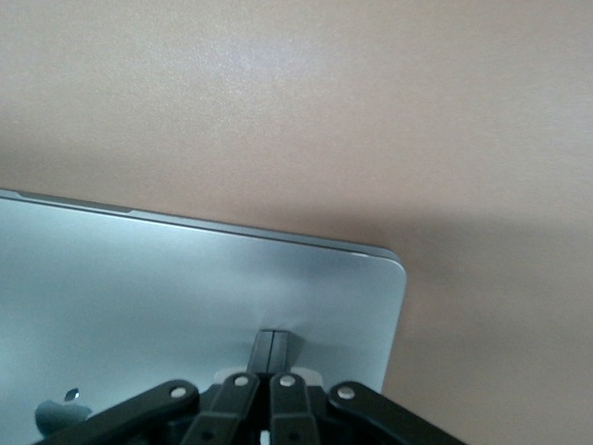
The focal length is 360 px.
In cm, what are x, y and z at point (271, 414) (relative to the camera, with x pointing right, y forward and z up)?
(-0.8, 9.7, -5.2)

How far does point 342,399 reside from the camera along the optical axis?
0.106 metres

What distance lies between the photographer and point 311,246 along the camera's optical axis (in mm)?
160

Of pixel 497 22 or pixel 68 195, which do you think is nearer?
pixel 497 22

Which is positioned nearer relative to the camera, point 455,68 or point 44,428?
point 455,68

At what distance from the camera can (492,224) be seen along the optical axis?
163mm

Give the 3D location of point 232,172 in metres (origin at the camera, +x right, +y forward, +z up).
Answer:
(-0.031, 0.164, 0.023)

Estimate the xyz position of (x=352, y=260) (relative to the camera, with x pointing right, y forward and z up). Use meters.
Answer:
(0.024, 0.160, -0.016)

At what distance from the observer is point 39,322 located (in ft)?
0.565

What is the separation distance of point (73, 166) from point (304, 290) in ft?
0.402

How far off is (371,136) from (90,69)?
0.129 m

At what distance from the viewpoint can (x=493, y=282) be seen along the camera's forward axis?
0.552ft

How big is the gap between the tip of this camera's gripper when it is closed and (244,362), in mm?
18

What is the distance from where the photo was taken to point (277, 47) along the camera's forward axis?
0.154 meters

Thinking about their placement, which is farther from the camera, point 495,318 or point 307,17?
point 495,318

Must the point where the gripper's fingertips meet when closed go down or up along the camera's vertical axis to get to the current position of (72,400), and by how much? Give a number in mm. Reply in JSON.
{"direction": "down", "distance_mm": 29}

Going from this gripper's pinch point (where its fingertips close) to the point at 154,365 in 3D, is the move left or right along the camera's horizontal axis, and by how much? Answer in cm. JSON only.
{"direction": "left", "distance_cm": 6.0}

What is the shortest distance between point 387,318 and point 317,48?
0.124 meters

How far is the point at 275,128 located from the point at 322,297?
7.9 cm

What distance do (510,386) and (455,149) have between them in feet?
0.398

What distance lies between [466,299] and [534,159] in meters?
0.070

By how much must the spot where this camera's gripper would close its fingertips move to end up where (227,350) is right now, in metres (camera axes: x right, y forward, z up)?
(-0.023, 0.007, -0.001)

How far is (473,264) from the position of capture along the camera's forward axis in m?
0.167

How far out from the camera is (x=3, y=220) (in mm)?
164

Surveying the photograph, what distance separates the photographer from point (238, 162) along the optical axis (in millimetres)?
163
